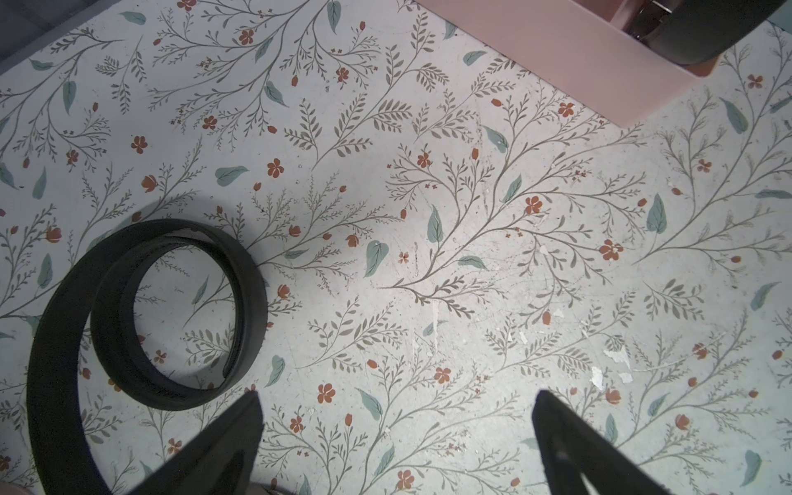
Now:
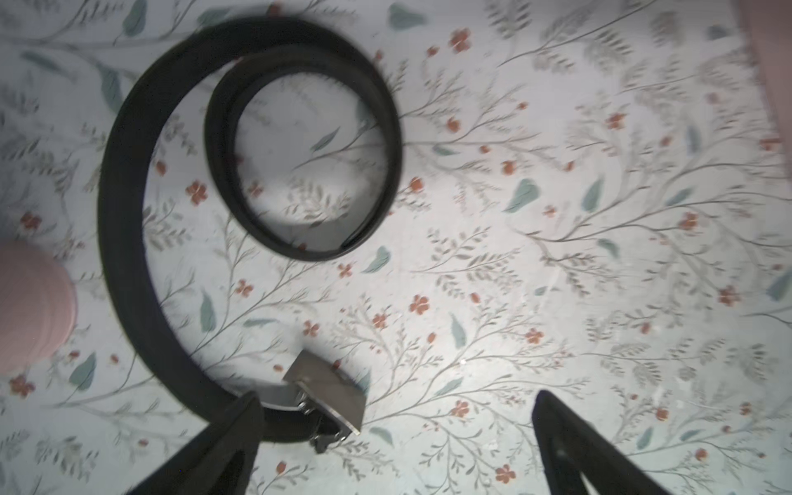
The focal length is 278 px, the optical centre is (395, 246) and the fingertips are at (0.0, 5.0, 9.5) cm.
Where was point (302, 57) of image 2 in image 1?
[155, 245]
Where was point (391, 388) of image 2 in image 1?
[331, 486]
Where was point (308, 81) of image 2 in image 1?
[175, 255]
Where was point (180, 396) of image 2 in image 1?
out of view
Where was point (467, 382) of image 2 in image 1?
[399, 449]
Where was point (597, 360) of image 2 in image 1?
[515, 371]
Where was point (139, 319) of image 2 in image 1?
out of view
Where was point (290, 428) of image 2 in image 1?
out of view
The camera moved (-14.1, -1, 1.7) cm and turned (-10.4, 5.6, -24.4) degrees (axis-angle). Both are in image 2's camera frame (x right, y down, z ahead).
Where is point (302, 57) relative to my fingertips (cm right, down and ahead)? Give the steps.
Match in image 1: (155, 245)
Lens distortion: small
Without the rotation = (155, 245) rotated by (10.4, -5.6, 24.4) degrees = (126, 71)
Parallax in x = 126 - 302 = -176 px
Pixels from centre = 126 - 395 = -269 px
Depth = (focal length * move right - pixels from centre * move ahead) / parallax = (278 * (-14.1) - (-269) * 1.7) / (-176) = (-3919.8 - (-457.3)) / (-176) = -3462.5 / (-176) = 19.7 cm
Right of the camera ~ -6.6 cm
Down from the camera ~ -12.6 cm
From the fingertips = (right, down, depth) - fingertips = (-6.6, -12.6, 19.7) - (0.0, 5.0, 9.5) = (-6.6, -17.6, 10.2) cm
Between the fingers? no
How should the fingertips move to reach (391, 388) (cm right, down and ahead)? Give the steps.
Match in image 1: (331, 486)
Lens distortion: small
Without the rotation = (331, 486) rotated by (10.4, -5.6, 24.4) degrees = (234, 371)
Parallax in x = 234 - 391 = -157 px
Pixels from centre = 234 - 395 = -161 px
Depth = (focal length * move right - pixels from centre * move ahead) / parallax = (278 * (-14.1) - (-161) * 1.7) / (-157) = (-3919.8 - (-273.7)) / (-157) = -3646.1 / (-157) = 23.2 cm
Right of the camera ~ -0.4 cm
Down from the camera ~ 11.1 cm
From the fingertips = (right, down, depth) - fingertips = (-0.4, 11.1, 23.2) - (0.0, 5.0, 9.5) = (-0.4, 6.1, 13.7) cm
Between the fingers? no
